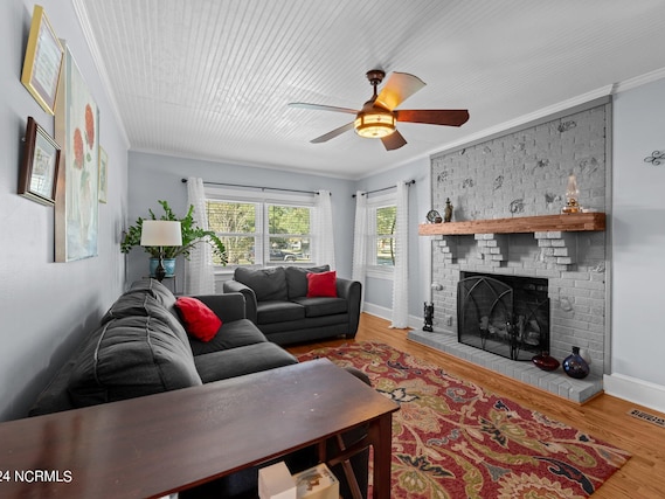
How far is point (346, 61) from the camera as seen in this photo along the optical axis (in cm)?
230

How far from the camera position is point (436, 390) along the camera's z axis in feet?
8.78

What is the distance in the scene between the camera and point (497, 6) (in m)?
1.74

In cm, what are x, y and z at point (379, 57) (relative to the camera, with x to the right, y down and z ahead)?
(33, -135, 226)

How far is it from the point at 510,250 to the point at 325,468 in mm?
3226

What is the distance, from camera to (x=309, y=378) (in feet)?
3.76

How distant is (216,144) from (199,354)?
9.44 feet

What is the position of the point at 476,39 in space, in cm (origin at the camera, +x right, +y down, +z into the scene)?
(92, -134, 202)

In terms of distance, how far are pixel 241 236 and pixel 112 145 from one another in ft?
7.65

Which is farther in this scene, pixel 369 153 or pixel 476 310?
pixel 369 153

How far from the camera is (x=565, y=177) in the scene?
9.67 ft

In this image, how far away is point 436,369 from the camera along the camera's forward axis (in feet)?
10.2

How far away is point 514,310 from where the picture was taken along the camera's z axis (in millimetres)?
3353

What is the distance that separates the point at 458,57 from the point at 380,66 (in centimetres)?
55

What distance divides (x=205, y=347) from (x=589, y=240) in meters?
3.35

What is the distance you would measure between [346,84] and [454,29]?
3.07ft

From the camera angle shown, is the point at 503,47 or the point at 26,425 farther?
the point at 503,47

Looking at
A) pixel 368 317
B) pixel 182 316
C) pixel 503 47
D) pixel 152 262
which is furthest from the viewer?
pixel 368 317

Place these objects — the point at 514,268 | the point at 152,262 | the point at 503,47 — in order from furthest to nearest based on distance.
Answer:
the point at 152,262 → the point at 514,268 → the point at 503,47

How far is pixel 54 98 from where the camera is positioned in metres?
1.34

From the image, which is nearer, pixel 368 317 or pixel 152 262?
pixel 152 262

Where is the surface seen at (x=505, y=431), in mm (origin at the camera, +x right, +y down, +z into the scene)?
(1150, 1209, 2098)

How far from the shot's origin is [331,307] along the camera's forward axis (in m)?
4.10
